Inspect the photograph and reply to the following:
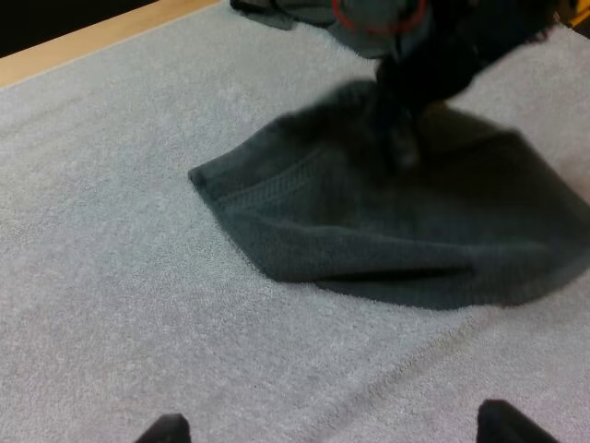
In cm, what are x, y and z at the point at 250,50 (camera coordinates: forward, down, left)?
(42.4, -13.6, 4.1)

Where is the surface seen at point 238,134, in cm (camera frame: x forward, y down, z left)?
(37.3, -6.4, 4.4)

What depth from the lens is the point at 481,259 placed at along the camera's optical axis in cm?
31.4

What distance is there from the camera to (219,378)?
0.277m

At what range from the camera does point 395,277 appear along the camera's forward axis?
0.314 metres

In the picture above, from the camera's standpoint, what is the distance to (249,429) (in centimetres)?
26.3

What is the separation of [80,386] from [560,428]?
0.232 m

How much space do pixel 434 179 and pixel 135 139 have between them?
0.638ft

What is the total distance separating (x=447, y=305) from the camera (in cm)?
30.4

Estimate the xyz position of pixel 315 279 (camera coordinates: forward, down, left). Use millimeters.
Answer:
(311, 27, -6)

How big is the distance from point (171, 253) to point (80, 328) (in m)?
0.061

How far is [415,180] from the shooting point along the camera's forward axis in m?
0.354

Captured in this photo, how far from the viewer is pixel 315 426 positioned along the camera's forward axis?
10.43 inches

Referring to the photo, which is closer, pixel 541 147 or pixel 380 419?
pixel 380 419

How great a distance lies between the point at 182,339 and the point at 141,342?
0.020m

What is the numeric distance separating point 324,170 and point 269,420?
0.511 ft

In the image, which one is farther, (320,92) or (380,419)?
(320,92)

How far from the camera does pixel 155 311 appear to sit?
0.298 metres

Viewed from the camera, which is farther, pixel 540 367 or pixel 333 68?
pixel 333 68

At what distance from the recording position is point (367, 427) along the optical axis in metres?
0.266

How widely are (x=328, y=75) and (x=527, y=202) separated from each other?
16.6 centimetres
